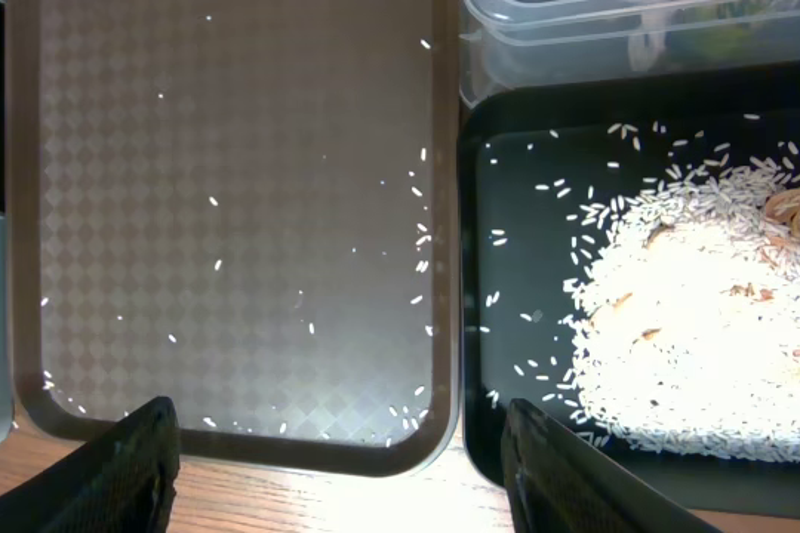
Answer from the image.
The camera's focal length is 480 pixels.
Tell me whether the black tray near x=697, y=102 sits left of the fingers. no
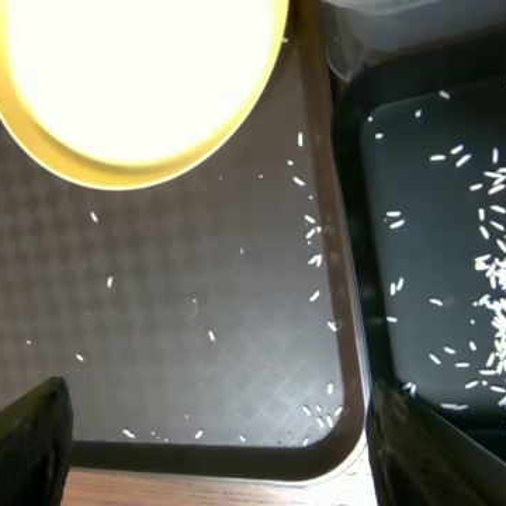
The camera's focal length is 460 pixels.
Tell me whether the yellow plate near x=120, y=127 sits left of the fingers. yes
